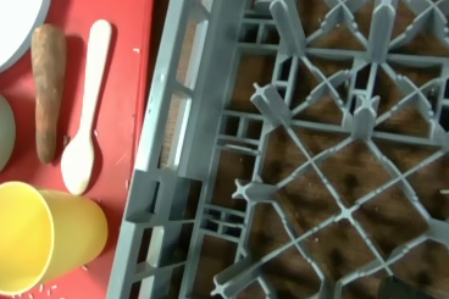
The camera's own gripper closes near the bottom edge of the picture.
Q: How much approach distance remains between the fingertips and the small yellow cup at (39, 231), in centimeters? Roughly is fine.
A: Around 20 centimeters
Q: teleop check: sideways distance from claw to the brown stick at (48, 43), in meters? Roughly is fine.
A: Left: 0.12 meters
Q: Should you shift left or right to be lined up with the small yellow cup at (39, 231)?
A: Left
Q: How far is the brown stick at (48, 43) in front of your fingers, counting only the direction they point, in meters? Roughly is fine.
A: Around 0.29 meters
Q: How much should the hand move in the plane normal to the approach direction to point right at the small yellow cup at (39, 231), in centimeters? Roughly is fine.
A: Left: 12 centimeters, down: 12 centimeters
